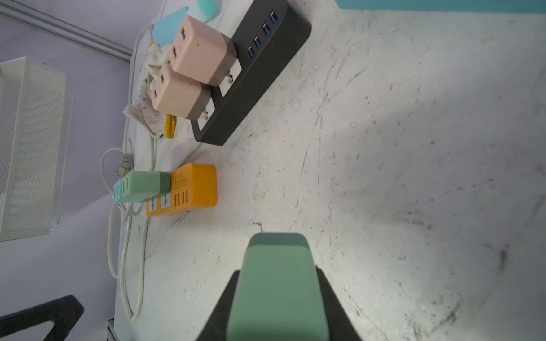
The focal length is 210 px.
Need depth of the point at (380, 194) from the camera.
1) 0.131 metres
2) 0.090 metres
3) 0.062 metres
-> 1
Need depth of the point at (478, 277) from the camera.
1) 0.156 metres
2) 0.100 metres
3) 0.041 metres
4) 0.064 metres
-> 2
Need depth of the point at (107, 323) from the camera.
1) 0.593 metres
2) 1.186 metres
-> 1
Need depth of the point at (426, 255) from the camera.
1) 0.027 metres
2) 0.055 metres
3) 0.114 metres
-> 3
